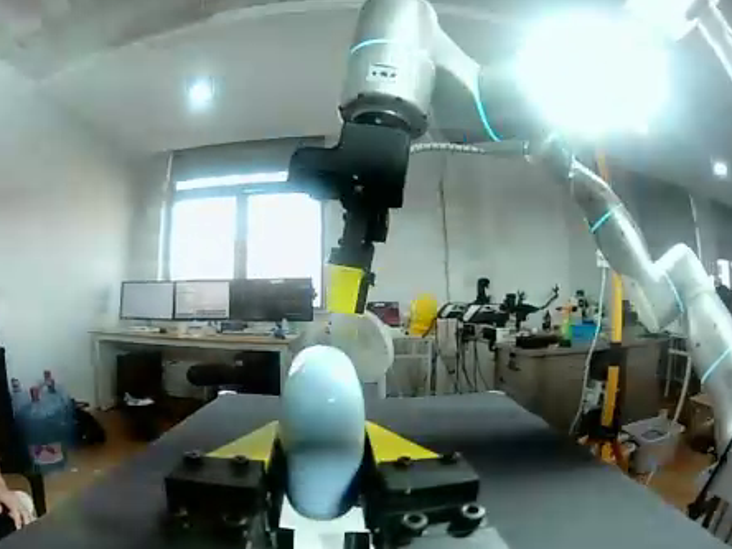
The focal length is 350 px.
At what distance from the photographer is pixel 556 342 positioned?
158.8cm

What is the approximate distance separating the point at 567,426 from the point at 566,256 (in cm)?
185.1

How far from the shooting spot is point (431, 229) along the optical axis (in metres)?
2.96

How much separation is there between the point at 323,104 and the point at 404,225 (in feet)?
3.98

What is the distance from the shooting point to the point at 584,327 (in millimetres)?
1743

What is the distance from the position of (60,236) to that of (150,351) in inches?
51.75

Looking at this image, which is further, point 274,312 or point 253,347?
point 274,312

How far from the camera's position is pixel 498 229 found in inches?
113.25

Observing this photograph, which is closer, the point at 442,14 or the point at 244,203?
the point at 442,14

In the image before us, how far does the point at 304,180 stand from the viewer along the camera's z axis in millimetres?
315

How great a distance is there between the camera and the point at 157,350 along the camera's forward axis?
263.1cm

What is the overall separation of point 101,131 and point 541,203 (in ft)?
13.08

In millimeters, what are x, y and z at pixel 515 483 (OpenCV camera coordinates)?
(194, 251, 343)

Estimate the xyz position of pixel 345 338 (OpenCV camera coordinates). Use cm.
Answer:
(-8.8, 28.0, 149.7)

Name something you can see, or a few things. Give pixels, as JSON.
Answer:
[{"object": "case", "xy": [322, 416]}]

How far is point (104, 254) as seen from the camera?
234.0cm

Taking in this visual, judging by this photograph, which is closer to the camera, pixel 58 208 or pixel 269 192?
pixel 58 208

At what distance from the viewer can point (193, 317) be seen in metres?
2.47
